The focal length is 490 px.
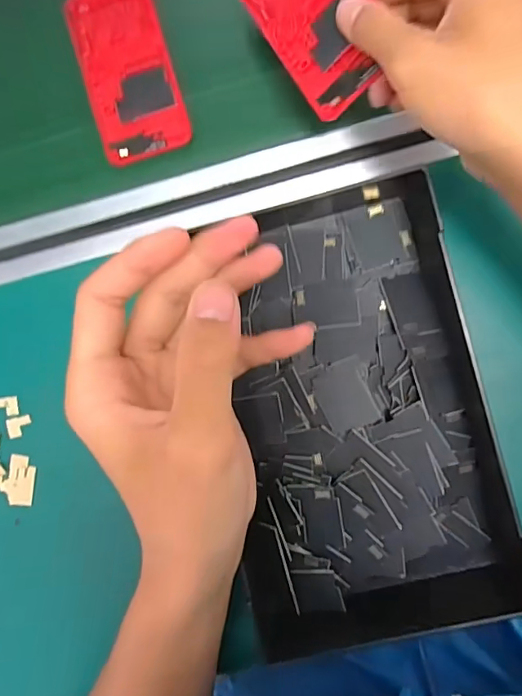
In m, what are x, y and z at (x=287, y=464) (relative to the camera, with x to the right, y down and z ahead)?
(0.016, 0.072, 0.308)

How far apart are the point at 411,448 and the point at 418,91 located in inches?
7.73

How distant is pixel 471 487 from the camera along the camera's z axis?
0.313 m

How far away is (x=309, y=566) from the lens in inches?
12.12

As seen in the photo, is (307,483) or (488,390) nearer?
(307,483)

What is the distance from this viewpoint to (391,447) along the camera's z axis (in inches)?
11.86

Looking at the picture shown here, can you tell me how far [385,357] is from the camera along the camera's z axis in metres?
0.308

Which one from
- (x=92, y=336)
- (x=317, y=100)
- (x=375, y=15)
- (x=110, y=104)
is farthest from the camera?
(x=110, y=104)

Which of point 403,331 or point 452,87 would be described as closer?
point 452,87

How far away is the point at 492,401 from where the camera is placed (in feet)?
1.118

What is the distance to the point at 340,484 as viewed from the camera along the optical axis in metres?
0.299

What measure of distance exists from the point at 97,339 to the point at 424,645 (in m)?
0.366

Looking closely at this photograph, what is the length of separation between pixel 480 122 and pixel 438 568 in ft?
0.882

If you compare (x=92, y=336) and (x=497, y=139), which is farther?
(x=497, y=139)

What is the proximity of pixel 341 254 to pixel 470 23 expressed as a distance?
0.451 feet

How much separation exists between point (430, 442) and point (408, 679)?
19.3cm

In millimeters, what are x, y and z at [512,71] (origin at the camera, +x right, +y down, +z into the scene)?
(115, -127, 221)

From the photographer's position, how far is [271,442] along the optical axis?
1.003ft

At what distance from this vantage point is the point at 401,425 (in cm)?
30.0

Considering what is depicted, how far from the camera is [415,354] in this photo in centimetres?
29.9

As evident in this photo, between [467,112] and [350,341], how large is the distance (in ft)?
0.460

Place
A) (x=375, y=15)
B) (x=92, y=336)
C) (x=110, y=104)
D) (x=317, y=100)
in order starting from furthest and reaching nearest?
(x=110, y=104) → (x=317, y=100) → (x=375, y=15) → (x=92, y=336)

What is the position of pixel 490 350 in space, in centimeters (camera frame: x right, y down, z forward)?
(15.8, 0.2, 33.9)
